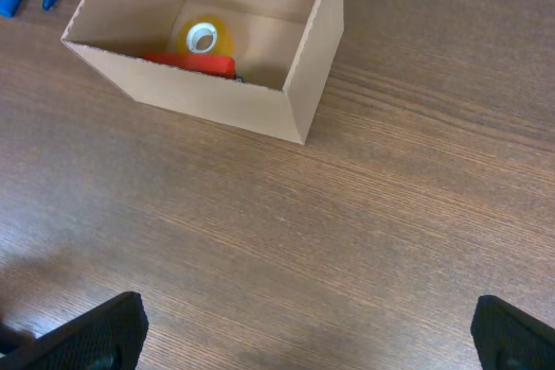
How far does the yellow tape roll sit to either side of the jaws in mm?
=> Left: 93 mm
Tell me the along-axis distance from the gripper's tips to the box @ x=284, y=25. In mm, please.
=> Around 333 mm
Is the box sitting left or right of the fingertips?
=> Left
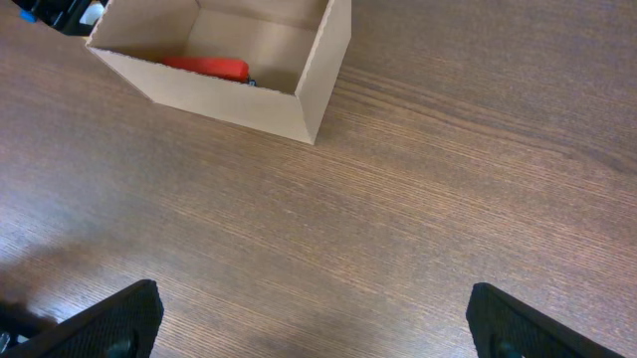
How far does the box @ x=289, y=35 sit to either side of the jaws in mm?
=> Left: 33 mm
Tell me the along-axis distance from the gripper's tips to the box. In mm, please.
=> Around 330 mm
